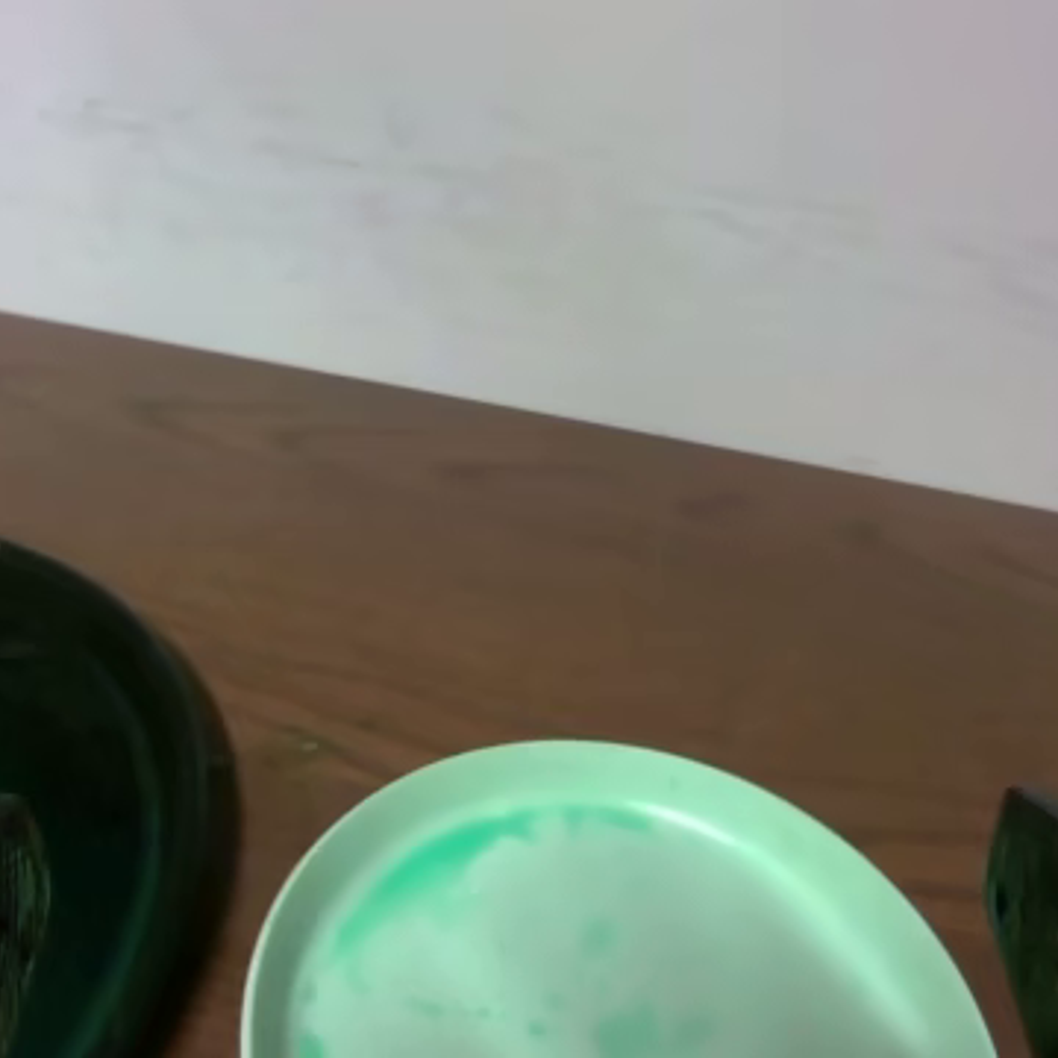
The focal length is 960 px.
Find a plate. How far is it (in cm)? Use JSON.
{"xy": [574, 900], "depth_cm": 29.1}
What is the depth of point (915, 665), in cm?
42.7
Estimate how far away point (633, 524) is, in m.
0.513
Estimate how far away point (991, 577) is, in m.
0.503
